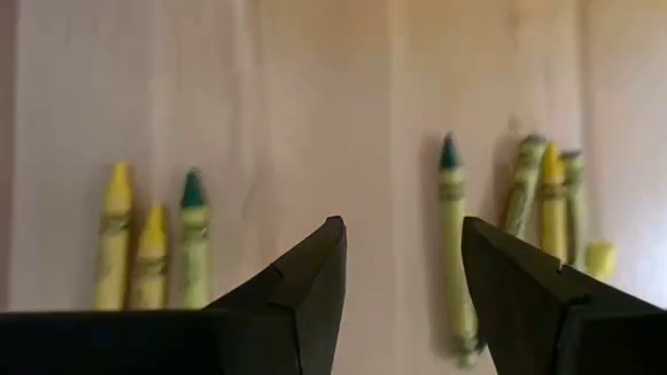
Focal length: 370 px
What's the fingertip-to-target distance if the target is the green crayon at (195, 209)? Round it.

8 cm

